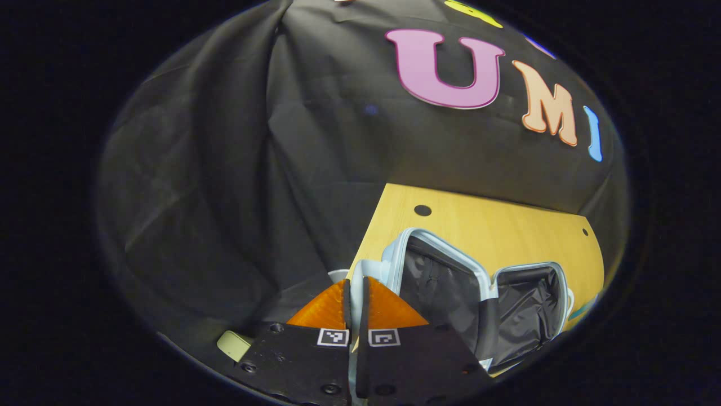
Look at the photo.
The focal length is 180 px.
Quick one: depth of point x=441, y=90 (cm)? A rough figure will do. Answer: approx. 35 cm
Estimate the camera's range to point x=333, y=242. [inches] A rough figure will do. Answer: approx. 36 in
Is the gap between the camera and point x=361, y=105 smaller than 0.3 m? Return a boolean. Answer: false
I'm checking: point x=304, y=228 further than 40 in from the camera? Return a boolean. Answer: false
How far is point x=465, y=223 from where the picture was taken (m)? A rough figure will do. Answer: approx. 0.47 m
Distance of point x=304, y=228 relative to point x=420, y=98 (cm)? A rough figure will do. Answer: approx. 69 cm
